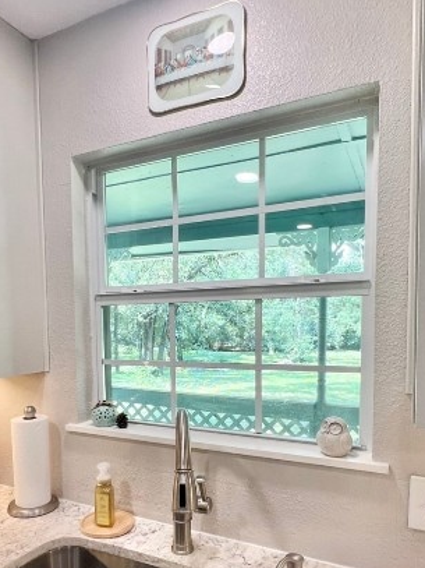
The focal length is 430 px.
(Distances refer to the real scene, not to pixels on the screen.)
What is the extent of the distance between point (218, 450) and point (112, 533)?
0.37m

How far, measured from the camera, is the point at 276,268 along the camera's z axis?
4.08 ft

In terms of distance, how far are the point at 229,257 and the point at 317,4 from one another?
616 mm

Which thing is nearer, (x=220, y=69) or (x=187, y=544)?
(x=187, y=544)

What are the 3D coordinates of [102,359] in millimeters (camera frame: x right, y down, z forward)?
(-376, 266, 1414)

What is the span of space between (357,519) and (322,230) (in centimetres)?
74

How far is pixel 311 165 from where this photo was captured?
1.26 m

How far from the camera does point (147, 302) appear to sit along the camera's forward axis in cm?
137

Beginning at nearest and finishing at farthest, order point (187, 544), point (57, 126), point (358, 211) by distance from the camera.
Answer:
point (187, 544), point (358, 211), point (57, 126)

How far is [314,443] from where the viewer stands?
1.11 meters

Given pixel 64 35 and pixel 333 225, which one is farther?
pixel 64 35

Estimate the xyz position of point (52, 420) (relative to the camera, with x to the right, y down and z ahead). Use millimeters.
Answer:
(-533, 459, 1335)

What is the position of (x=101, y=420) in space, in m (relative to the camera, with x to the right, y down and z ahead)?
(-0.35, 0.44, 1.28)

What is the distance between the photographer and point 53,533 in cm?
107

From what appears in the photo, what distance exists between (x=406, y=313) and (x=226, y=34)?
830mm

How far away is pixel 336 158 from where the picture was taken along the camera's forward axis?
1237 mm

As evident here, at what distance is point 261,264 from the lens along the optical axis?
4.11 ft

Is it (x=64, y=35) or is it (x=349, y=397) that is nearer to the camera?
(x=349, y=397)

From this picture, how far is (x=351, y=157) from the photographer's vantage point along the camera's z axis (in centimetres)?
122

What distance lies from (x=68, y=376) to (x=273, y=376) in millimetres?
653

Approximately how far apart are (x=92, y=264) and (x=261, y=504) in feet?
2.98

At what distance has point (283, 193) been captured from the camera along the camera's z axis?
1269 millimetres

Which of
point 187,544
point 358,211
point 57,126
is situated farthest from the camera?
point 57,126
